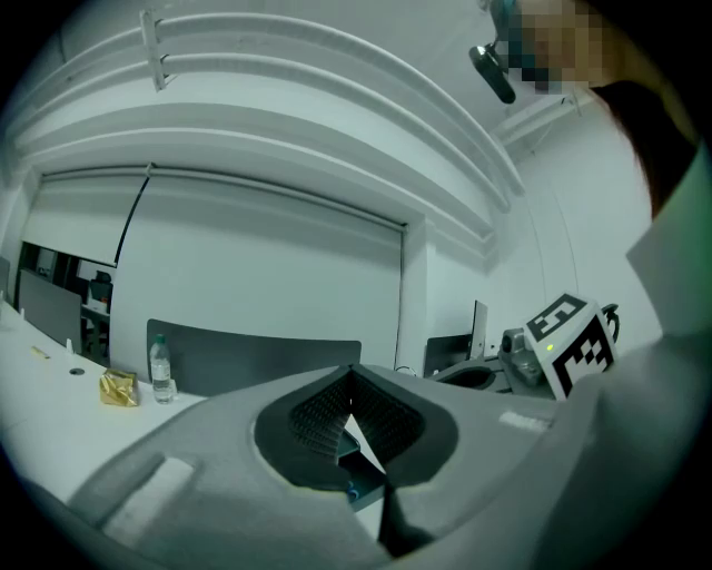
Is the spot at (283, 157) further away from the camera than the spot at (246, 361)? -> Yes.
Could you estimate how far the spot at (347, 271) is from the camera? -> Approx. 1006 mm.
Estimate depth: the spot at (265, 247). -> Approx. 815 mm.
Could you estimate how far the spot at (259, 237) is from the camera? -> Approx. 808 mm.
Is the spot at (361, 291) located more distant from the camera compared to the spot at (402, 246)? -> No.
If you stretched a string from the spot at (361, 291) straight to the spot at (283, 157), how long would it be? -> Approx. 858 mm.
